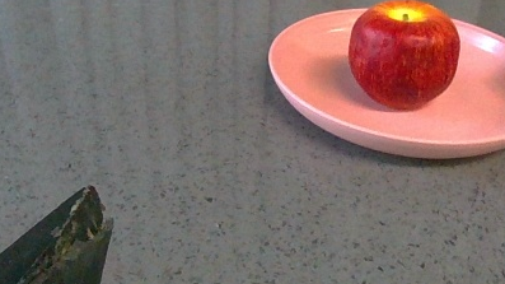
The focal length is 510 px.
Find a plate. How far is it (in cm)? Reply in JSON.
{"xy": [501, 94], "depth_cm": 36.0}
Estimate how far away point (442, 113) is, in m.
0.343
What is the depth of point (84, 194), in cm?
9.3
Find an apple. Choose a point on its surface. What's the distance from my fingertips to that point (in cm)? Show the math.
Where the fingertips would meet: pixel (303, 193), depth ≈ 10.2 cm
Apple: pixel (405, 41), depth ≈ 30.8 cm
Forward = object depth - fingertip depth = 30.8 - 10.2 = 20.6 cm
Right of the fingertips ≈ 8.0 cm
Down from the fingertips ≈ -4.9 cm
Distance = sqrt(forward^2 + right^2 + down^2) = sqrt(20.6^2 + 8.0^2 + (-4.9)^2) = 22.6 cm
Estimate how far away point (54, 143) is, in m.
0.315
